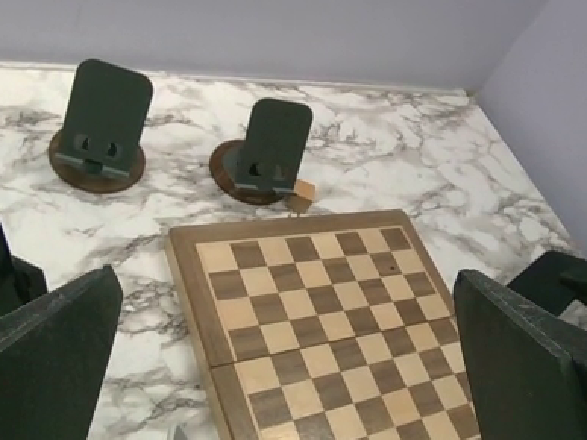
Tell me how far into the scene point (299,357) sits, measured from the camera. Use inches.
approximately 20.7 in
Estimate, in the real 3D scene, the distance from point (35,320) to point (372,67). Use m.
approximately 0.821 m
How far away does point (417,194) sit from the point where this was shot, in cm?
approximately 77.4 cm
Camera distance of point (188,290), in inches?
approximately 20.7 in
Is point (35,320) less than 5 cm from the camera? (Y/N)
N
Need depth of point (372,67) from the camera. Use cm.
approximately 87.4 cm
